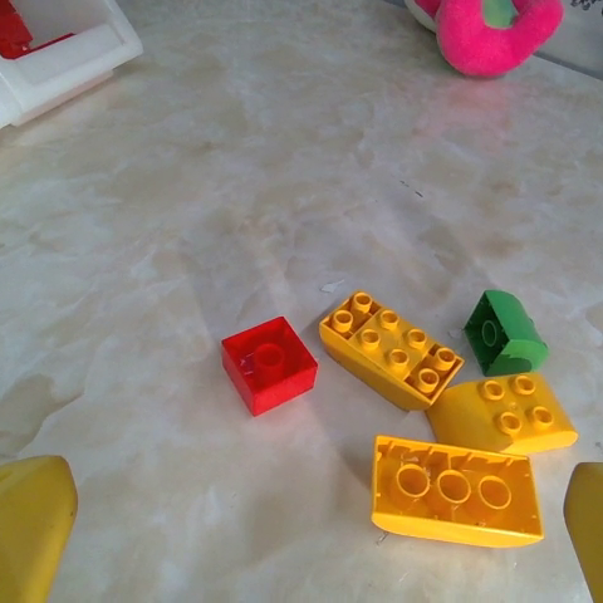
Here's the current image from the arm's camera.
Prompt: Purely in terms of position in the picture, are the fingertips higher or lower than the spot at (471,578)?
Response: higher

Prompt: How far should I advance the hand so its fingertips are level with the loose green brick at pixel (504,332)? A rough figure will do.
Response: 136 mm

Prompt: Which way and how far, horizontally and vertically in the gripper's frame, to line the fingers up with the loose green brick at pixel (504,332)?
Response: 87 mm right, 42 mm down

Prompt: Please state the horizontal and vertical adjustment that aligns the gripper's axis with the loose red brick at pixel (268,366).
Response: 23 mm left, 48 mm down

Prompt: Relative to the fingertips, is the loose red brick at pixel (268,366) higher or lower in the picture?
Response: higher

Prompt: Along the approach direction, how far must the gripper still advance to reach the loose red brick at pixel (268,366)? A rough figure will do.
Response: 115 mm

